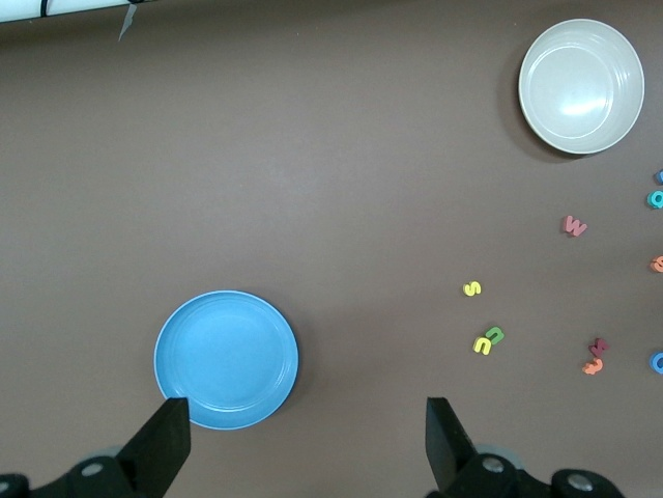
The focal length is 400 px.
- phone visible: N
- required lateral move for the blue plate @ (x=225, y=360): left
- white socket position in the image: no white socket visible
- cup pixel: not in this picture
